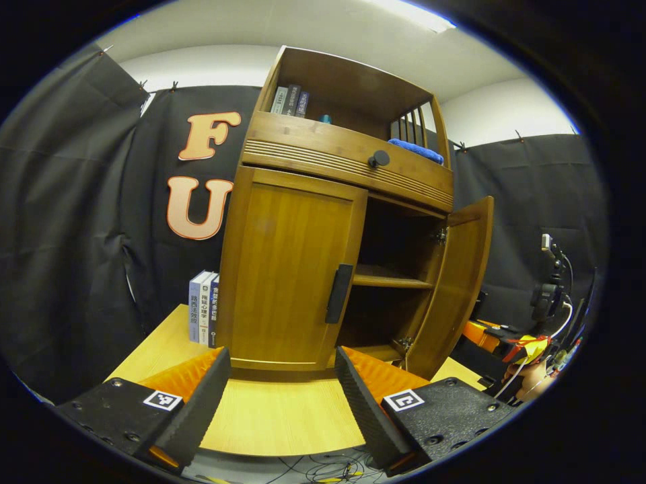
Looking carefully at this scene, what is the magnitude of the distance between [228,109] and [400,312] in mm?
1246

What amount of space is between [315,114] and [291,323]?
0.872 m

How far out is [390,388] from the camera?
0.085 metres

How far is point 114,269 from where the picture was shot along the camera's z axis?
61.7cm

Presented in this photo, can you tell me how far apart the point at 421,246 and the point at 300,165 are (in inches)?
18.23

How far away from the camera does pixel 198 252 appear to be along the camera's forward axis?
0.860m

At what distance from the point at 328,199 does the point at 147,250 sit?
934 millimetres

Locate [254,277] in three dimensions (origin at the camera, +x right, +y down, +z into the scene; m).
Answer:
(-0.133, 0.080, 0.403)

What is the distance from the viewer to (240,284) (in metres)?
0.396

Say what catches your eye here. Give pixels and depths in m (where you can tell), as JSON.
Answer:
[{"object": "counter", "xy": [273, 417]}, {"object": "shoe cabinet", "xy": [327, 222], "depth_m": 0.436}, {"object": "shelf", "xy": [391, 281], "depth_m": 0.536}]

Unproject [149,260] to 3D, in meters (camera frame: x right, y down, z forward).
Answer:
(-0.844, 0.102, 0.799)

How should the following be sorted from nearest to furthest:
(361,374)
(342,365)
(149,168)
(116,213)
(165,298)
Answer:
(361,374)
(342,365)
(116,213)
(149,168)
(165,298)

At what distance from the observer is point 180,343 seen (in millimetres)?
510

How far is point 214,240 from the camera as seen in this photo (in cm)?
86.8

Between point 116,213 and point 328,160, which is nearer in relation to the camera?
point 328,160

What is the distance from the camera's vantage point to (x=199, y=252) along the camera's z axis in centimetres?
86.1

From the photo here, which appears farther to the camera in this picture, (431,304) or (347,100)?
(347,100)

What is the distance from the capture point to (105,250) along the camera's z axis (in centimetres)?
57.1
